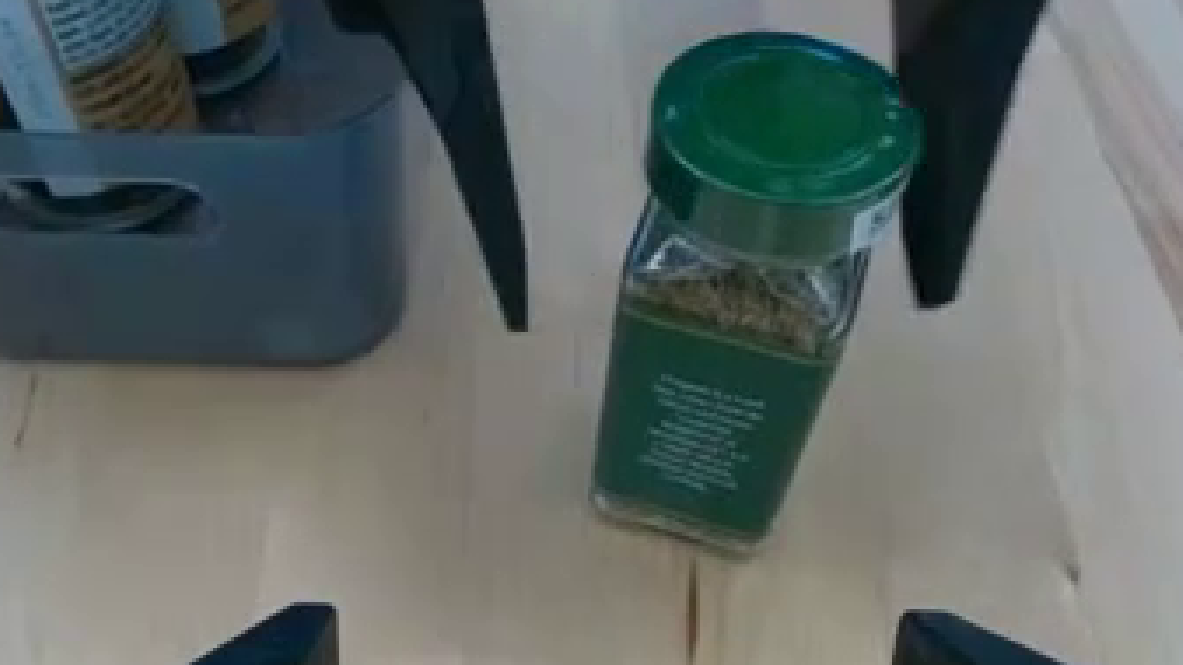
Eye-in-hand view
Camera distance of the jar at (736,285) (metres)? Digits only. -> 0.187
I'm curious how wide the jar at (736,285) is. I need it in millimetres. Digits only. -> 39
